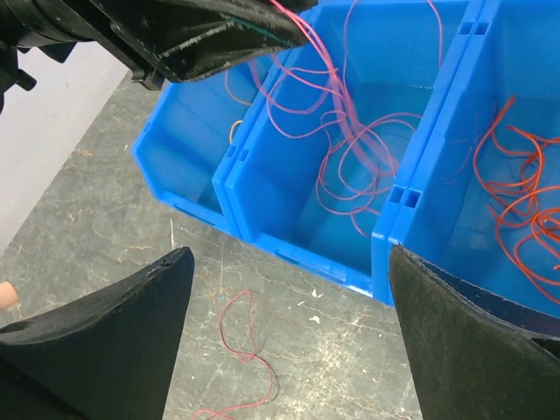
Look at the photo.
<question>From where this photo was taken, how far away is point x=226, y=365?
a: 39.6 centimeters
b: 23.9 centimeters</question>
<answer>a: 39.6 centimeters</answer>
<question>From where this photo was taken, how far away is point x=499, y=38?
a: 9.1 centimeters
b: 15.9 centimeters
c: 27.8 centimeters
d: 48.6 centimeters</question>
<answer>c: 27.8 centimeters</answer>
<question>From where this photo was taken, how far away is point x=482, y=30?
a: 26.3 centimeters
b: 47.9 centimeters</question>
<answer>a: 26.3 centimeters</answer>
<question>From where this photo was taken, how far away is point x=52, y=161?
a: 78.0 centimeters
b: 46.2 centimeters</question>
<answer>a: 78.0 centimeters</answer>
